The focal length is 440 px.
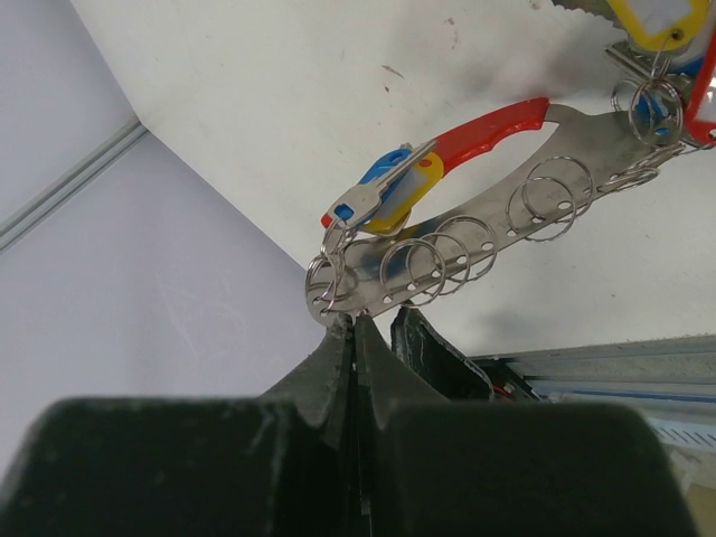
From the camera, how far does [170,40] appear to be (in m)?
0.444

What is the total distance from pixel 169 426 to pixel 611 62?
0.195 m

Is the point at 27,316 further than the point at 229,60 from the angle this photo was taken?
Yes

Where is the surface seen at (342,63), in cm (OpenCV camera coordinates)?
(-1.1, -13.4, 27.9)

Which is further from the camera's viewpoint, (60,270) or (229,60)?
(60,270)

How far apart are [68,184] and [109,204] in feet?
0.259

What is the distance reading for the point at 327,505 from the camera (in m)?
0.059

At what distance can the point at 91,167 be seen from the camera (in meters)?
0.852

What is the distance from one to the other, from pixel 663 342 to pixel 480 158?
166 mm

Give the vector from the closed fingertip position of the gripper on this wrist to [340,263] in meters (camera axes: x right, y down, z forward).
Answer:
(-0.006, -0.021, 0.017)

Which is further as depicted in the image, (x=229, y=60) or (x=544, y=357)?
(x=544, y=357)

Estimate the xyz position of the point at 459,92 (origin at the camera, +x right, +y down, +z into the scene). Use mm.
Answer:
(53, -95, 230)

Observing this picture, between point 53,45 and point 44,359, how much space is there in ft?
1.727

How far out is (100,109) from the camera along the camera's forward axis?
0.772 m

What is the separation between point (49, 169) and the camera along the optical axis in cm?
78.2

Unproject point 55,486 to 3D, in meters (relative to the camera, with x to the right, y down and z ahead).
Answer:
(-0.021, 0.015, 0.030)

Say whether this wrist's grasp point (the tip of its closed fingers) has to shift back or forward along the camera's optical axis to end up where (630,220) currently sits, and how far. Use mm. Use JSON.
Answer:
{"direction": "forward", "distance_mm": 68}

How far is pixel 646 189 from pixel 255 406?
220 millimetres

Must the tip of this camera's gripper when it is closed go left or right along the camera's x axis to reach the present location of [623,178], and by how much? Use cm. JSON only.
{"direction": "right", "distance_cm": 9.5}

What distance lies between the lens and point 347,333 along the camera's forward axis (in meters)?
0.122

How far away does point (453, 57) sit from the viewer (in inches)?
8.48

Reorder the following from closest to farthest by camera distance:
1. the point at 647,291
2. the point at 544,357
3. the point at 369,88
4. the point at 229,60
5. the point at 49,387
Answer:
the point at 647,291 → the point at 369,88 → the point at 229,60 → the point at 544,357 → the point at 49,387

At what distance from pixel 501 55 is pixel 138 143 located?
889mm

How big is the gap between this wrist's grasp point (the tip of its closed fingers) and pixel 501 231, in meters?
0.061

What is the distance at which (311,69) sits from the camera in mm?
309

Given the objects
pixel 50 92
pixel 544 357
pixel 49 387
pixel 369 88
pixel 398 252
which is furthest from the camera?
pixel 49 387

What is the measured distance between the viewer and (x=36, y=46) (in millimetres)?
601
